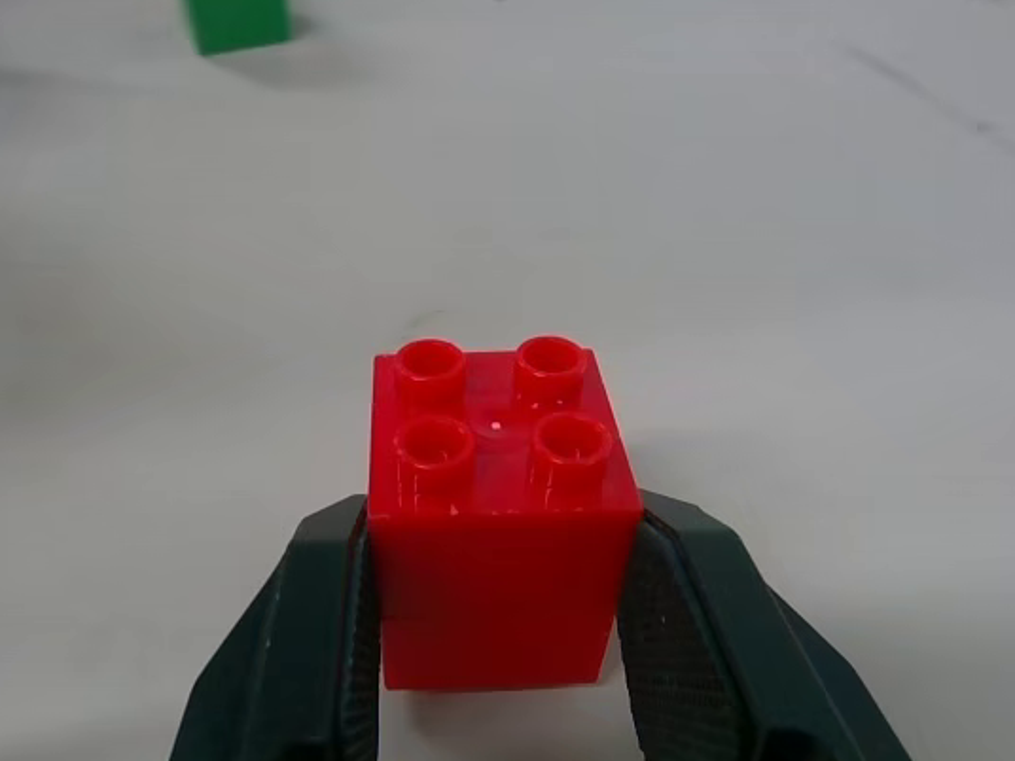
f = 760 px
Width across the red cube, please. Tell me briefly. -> Just about 0.029 m.
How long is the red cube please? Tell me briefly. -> Around 0.044 m, longest side.
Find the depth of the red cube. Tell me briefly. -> 0.081 m.
